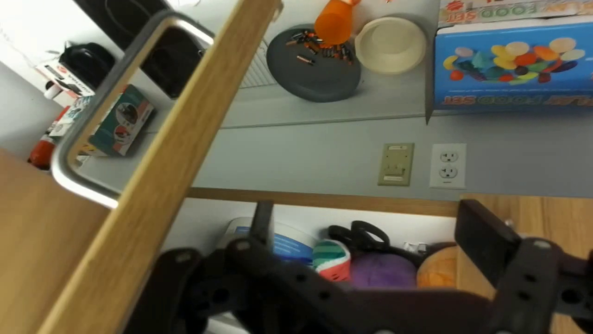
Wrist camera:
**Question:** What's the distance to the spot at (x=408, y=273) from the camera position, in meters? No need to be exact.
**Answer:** Approx. 0.43 meters

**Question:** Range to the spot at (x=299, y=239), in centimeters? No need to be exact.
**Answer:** Approx. 46 centimeters

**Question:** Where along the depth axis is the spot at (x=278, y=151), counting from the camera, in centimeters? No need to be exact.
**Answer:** Approx. 98 centimeters

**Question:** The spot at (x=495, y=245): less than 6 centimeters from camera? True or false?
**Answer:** False

